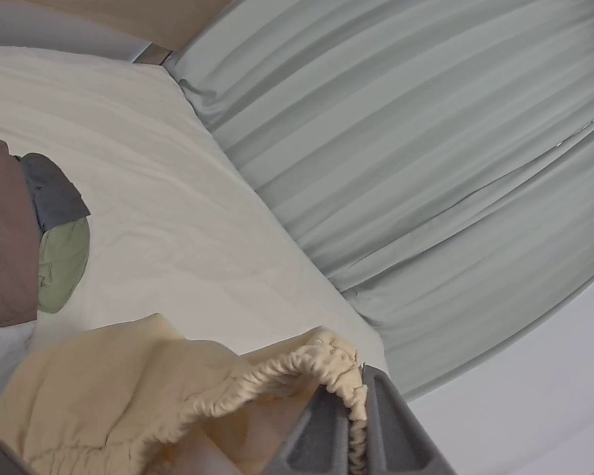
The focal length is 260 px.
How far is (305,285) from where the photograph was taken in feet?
3.816

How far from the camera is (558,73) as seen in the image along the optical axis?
832 mm

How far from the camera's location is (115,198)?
528 mm

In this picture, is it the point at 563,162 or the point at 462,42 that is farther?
the point at 563,162

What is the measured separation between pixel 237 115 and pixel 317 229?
2.238 ft

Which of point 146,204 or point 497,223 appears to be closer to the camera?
point 146,204

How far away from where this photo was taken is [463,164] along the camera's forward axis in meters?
1.147

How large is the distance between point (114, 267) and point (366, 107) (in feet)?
3.633

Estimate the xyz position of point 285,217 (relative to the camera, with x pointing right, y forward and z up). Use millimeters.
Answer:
(-61, 1357, 103)

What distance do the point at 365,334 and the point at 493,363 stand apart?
3.928 feet

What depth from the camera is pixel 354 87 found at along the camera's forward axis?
3.413 feet

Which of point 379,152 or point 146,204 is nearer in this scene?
point 146,204

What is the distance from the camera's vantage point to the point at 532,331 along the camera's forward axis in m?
1.494

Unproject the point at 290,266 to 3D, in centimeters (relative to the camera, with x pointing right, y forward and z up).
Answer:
(-2.8, 115.2, -12.5)

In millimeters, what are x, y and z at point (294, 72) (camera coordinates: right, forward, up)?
(-32, 1035, 708)

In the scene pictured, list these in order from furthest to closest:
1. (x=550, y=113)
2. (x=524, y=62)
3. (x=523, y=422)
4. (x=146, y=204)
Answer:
(x=523, y=422), (x=550, y=113), (x=524, y=62), (x=146, y=204)

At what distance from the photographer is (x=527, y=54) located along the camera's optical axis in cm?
83.3

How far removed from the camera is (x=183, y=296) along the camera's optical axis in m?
0.560

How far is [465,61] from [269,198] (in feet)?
3.861

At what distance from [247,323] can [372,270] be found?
2.961ft

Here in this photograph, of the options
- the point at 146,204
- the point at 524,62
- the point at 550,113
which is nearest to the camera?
the point at 146,204

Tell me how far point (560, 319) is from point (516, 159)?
144.3 cm

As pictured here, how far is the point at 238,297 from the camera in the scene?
72.4 cm
